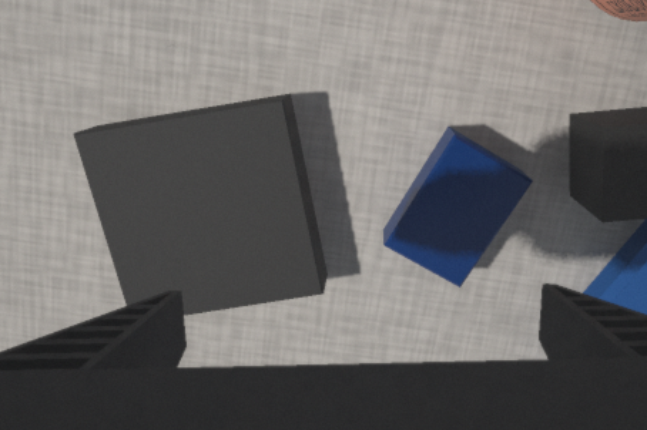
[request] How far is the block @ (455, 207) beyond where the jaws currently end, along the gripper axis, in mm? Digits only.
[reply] 85
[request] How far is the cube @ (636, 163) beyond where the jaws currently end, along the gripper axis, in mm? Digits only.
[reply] 66
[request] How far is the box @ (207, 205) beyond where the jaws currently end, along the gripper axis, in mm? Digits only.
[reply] 87
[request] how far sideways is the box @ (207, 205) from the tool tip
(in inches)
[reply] 2.7 left
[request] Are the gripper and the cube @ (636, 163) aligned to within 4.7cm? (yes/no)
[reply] No
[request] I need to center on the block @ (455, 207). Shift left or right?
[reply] right
